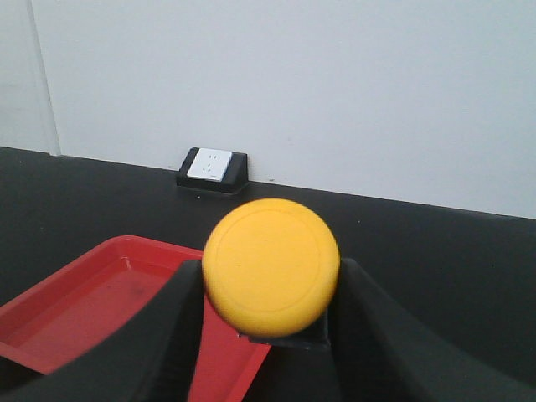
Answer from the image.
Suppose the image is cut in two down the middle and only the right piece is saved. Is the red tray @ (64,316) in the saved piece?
no
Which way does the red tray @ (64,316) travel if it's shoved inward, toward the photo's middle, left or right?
right
